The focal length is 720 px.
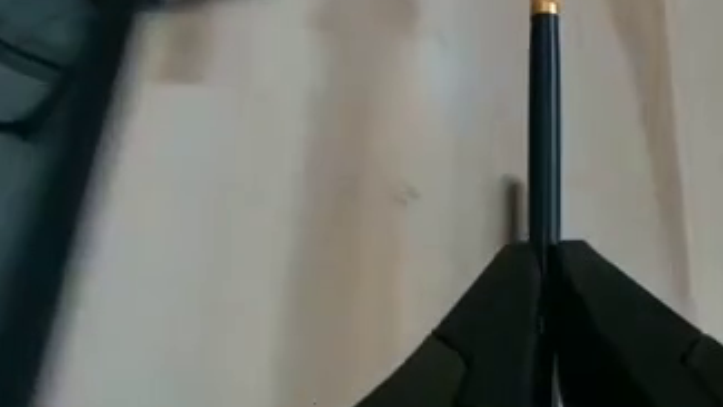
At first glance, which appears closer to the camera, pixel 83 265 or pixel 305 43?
pixel 83 265

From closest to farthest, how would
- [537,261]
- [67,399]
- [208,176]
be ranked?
[537,261]
[67,399]
[208,176]

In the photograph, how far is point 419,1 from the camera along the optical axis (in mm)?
264

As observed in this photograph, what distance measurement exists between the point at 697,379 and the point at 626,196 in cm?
17.7

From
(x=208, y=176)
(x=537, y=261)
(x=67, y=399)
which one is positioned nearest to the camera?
(x=537, y=261)

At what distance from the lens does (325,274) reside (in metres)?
0.23

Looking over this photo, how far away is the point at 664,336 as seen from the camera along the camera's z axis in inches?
2.77

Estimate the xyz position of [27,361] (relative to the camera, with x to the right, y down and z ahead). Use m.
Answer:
(-0.093, 0.044, 0.227)

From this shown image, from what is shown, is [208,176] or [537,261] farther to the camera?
[208,176]

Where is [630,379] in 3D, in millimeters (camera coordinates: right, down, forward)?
(24, 16, 63)

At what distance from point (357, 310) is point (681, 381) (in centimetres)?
16.5

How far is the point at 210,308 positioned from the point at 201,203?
3.4 cm

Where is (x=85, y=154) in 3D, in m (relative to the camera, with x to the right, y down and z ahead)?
(-0.087, -0.016, 0.250)

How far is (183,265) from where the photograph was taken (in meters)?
0.23

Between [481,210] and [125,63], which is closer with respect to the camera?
[481,210]

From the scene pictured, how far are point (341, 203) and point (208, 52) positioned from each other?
7.5 centimetres

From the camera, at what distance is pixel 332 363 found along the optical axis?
0.716 feet

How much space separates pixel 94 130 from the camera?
25.4cm

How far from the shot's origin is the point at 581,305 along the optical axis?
0.08 metres

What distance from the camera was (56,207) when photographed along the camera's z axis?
0.800 feet

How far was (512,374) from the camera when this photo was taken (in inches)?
2.65

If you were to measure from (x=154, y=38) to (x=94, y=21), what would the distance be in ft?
0.07

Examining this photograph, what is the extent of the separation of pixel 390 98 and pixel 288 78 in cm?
3.6
